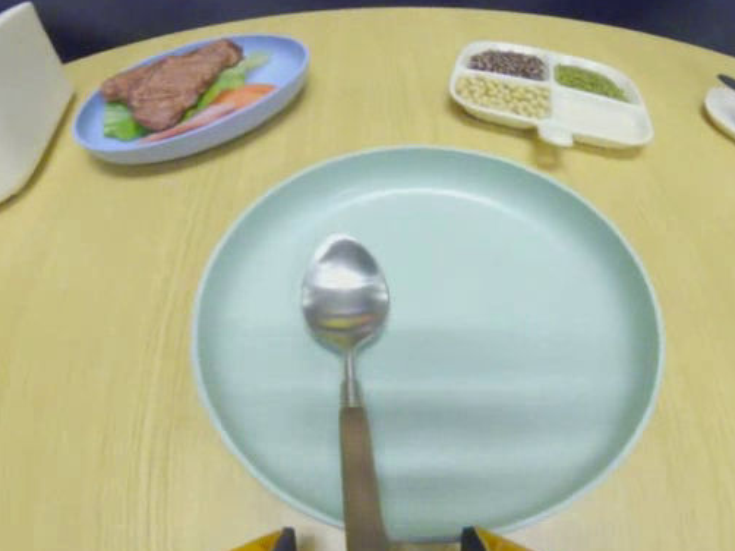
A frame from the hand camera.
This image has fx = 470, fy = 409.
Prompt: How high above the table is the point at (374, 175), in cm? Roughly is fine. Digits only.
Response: 2

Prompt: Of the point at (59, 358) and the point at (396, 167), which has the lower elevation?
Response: point at (59, 358)

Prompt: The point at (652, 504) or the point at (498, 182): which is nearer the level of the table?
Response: point at (652, 504)

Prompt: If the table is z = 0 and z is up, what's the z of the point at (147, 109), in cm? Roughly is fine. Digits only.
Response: 4

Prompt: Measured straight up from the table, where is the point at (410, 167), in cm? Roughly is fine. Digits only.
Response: 2

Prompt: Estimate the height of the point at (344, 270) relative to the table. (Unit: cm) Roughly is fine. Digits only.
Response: 2

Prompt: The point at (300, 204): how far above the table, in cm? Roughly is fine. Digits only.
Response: 2

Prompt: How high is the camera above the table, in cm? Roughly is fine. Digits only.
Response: 20

